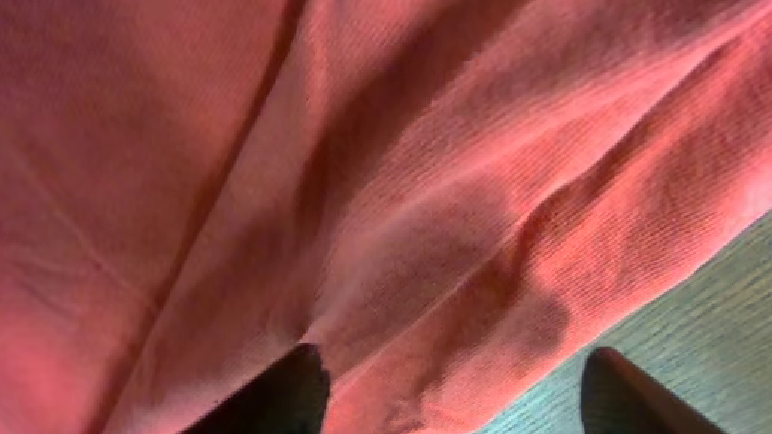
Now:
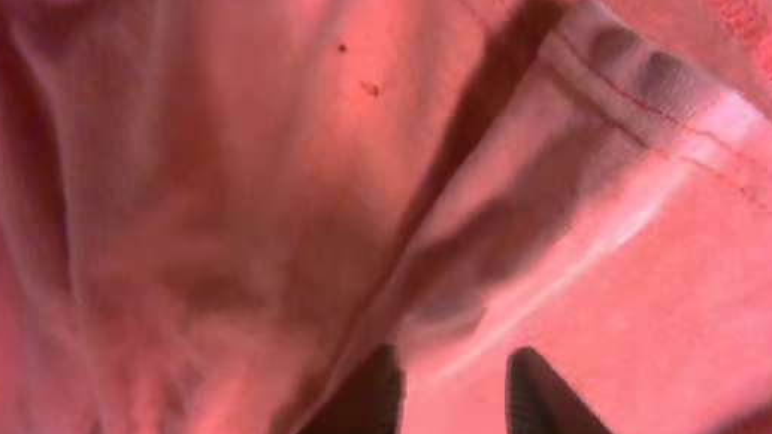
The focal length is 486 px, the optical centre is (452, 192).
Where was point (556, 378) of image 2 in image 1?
on the gripper
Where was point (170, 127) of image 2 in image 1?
out of view
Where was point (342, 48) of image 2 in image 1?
out of view
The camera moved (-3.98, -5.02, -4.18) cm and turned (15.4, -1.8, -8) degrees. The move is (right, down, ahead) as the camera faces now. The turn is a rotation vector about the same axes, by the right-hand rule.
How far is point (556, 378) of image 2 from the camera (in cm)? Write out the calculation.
In image 1: it moves with the camera, so can't triangulate
Estimated depth ≈ 7.7 cm
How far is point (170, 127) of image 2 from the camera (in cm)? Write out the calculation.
In image 1: out of view, so can't triangulate
Estimated depth ≈ 12.9 cm
